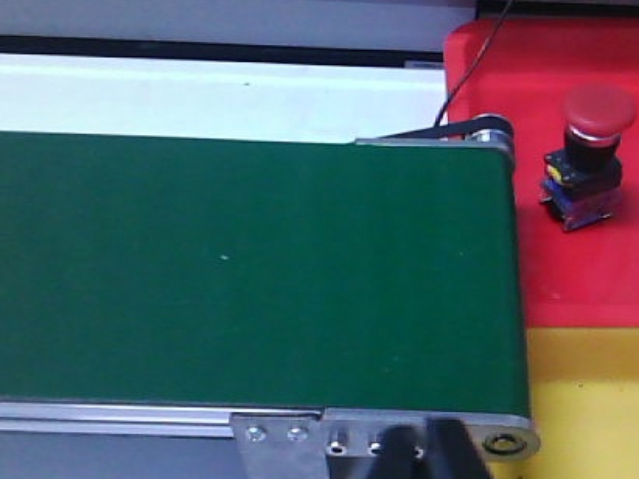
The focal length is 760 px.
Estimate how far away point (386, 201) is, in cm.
35.0
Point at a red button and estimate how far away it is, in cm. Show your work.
Position in the image: (600, 109)
Edges: (565, 111), (635, 111)
Size in pixels = 635 − 565 = 70 px
Physical size ≈ 3.4 cm
Distance from the camera = focal length × physical size ÷ size in pixels = 760 × 3.4 ÷ 70 = 36.9 cm
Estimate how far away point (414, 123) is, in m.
0.496
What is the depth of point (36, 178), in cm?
35.3
